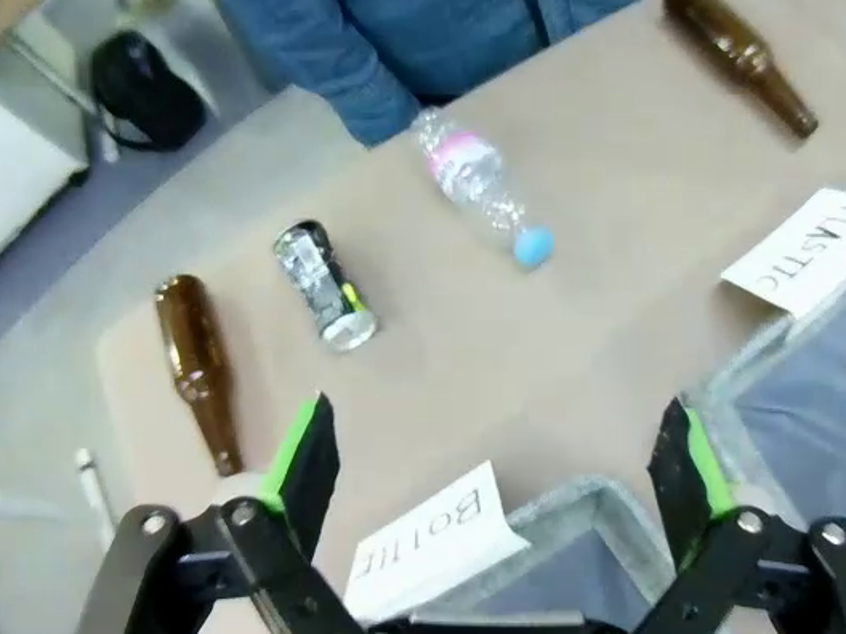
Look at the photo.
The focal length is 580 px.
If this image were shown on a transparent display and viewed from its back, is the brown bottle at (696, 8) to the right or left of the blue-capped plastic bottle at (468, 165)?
left
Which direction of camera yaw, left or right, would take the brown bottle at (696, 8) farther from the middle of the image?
left
